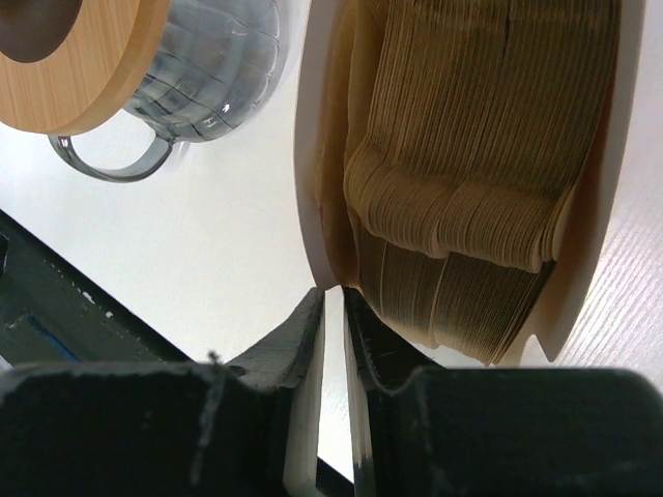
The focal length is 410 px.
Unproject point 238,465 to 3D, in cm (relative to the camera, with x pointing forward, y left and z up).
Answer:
(4.5, 1.1, -2.4)

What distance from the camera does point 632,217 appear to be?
0.167 m

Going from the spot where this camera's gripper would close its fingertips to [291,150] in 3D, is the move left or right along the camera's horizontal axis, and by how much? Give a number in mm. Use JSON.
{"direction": "left", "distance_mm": 24}

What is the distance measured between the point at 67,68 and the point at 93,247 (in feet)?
0.657

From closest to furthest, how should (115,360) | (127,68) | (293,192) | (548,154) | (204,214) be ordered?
(548,154), (127,68), (293,192), (204,214), (115,360)

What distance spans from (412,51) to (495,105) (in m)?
0.023

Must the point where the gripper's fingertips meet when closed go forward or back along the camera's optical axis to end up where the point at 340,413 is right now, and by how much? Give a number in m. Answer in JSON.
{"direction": "forward", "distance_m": 0.085}

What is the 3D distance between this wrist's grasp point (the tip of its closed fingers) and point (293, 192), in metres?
0.099

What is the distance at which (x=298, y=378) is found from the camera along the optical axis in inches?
2.86

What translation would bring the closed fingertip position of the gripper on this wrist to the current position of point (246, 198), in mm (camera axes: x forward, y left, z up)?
(96, 53, 49)

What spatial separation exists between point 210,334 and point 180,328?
2.7 cm

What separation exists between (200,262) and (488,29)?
0.224 metres

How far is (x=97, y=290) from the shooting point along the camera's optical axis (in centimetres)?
31.4

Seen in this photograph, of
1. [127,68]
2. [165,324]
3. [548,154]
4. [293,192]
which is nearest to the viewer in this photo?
[548,154]

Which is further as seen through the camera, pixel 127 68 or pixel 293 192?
pixel 293 192

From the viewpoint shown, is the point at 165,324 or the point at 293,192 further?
the point at 165,324

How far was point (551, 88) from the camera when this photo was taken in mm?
82

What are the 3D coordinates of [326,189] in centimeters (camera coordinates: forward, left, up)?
(11.4, 0.3, 1.7)

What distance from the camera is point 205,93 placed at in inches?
7.79

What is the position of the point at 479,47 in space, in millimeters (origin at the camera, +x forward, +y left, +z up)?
(86, -31, 44)

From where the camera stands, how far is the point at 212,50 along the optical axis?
0.603ft

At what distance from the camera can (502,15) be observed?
0.083 meters

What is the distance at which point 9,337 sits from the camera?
36.2 cm

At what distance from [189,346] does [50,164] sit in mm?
191

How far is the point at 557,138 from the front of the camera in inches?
3.28

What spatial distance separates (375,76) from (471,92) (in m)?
0.024

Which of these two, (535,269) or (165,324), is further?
(165,324)
